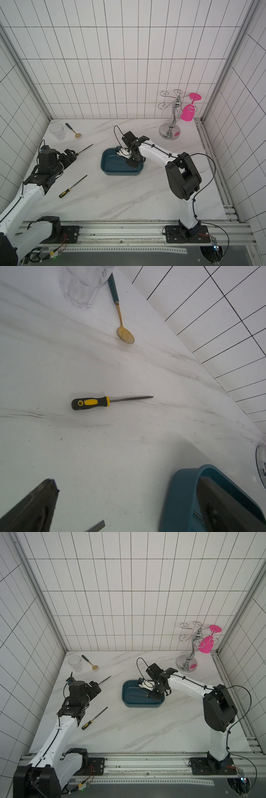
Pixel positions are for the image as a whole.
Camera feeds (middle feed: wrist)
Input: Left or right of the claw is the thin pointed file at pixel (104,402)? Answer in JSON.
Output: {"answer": "left"}
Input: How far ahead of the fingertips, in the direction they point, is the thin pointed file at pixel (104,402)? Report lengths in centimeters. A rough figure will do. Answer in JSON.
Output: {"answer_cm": 16}
